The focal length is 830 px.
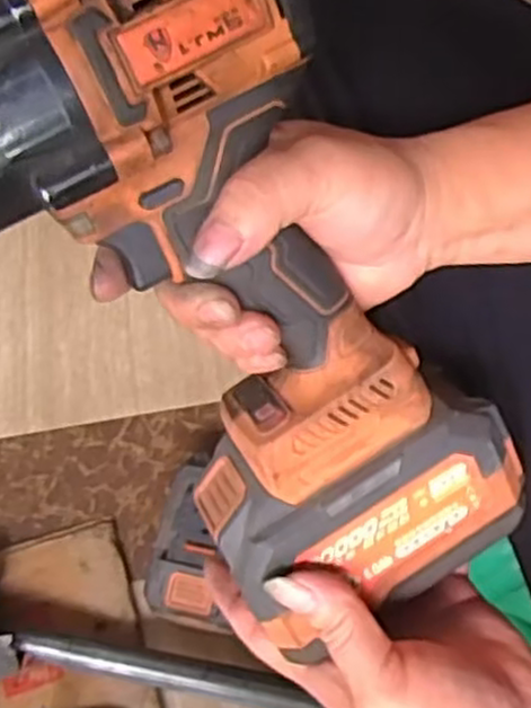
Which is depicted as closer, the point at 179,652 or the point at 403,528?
the point at 403,528

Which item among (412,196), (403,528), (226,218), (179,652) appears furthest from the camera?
(179,652)

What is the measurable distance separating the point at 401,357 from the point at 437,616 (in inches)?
4.74

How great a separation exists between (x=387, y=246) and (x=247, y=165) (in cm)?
6.5

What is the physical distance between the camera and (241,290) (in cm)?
31.4

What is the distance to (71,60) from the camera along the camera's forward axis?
0.24 meters

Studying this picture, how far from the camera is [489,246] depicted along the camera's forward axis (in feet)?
1.13

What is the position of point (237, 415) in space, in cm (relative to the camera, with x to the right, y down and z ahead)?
(-1.2, 2.5, 34.4)

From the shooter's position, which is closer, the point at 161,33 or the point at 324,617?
the point at 161,33

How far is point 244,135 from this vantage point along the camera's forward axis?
0.935 ft

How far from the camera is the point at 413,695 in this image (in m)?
0.31

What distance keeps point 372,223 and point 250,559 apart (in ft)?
0.45

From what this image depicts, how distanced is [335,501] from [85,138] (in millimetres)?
168

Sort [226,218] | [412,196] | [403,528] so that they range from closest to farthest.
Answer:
1. [226,218]
2. [412,196]
3. [403,528]

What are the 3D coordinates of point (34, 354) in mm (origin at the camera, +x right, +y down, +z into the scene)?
(-227, 0, 815)

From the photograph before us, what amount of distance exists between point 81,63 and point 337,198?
9.8 centimetres

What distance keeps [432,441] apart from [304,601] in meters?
0.08

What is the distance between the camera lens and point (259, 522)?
32.9 centimetres

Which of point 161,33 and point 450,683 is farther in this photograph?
point 450,683

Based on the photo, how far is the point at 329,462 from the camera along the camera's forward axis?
1.077 feet

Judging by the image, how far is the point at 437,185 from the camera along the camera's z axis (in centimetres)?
32.1

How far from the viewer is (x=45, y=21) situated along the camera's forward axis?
0.777 ft

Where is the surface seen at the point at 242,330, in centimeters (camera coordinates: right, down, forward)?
(-0.8, -0.9, 31.0)
